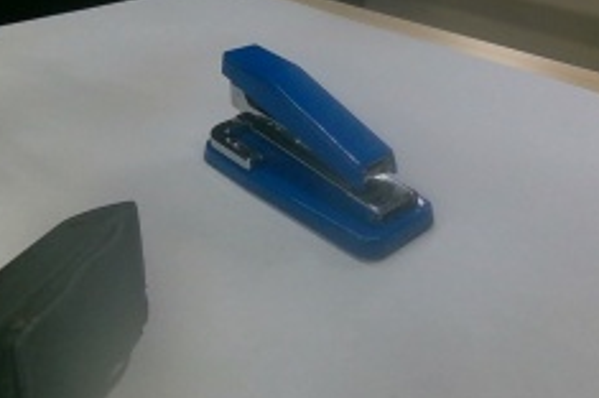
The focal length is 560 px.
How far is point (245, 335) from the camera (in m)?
0.208
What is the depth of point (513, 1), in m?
1.481
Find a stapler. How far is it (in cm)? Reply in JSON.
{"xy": [296, 149], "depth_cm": 28.0}
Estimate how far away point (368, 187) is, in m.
0.259
